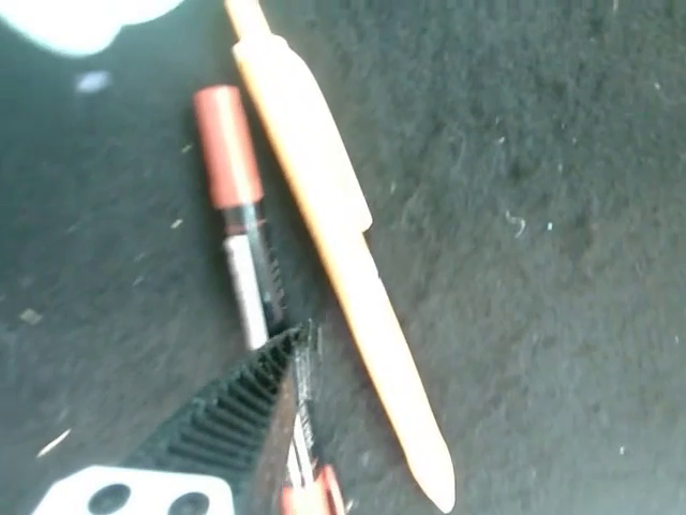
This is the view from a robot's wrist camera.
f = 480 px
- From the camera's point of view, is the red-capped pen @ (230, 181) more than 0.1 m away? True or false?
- True.
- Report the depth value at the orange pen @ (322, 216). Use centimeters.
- 12.9 cm.
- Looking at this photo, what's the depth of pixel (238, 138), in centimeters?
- 12.4 cm.
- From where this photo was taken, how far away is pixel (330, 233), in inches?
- 5.2 in.
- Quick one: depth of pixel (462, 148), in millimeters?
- 142 mm.
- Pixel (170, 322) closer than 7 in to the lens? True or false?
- True.
